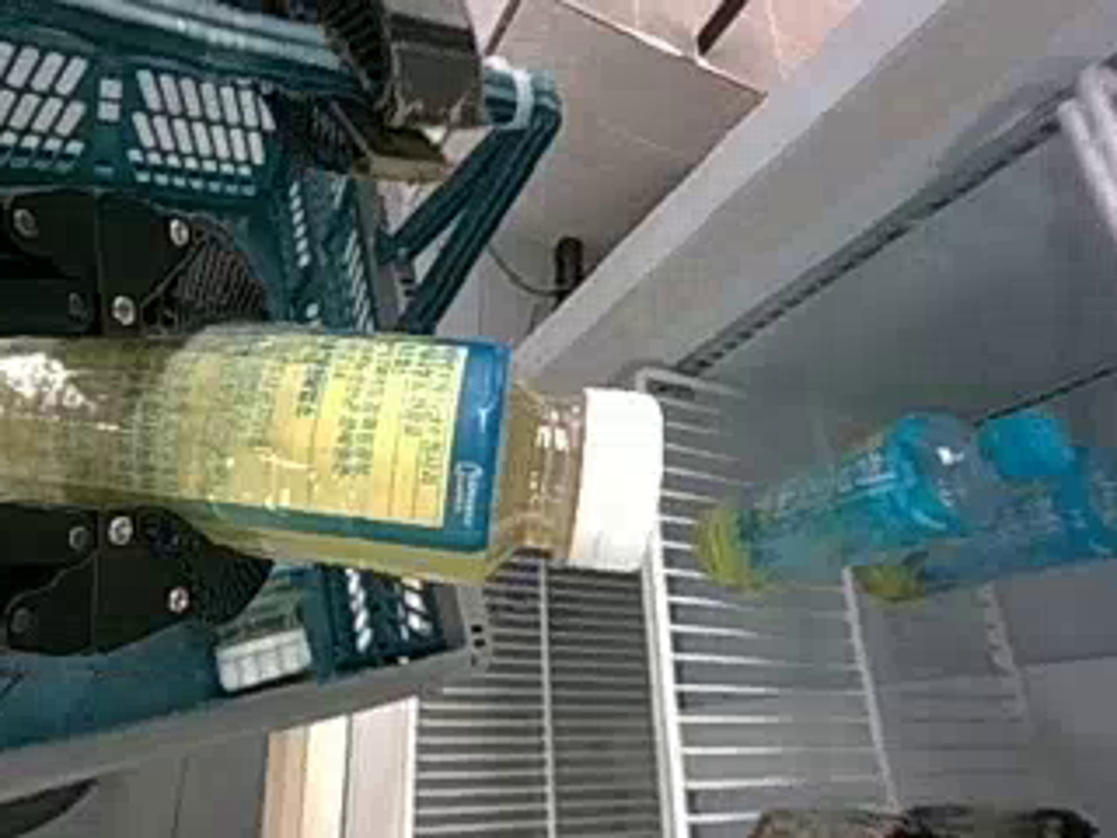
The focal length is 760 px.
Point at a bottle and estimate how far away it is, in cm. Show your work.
Location: (343, 448)
Edges: (258, 552), (278, 329)
Span in the image = √((278 − 258)² + (552 − 329)²) = 224 px
True span ≈ 4.7 cm
Distance from the camera = focal length × true span / span in the image = 760 × 4.7 / 224 = 15.9 cm
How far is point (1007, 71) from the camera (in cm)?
30.6
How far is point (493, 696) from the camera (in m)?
0.874
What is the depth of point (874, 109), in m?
0.322
